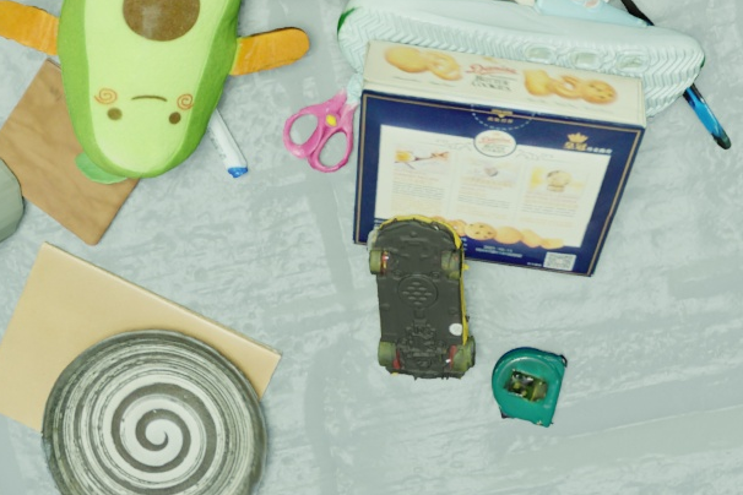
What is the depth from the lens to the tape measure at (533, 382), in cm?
85.4
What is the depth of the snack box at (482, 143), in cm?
77.2
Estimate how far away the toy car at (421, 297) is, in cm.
82.0
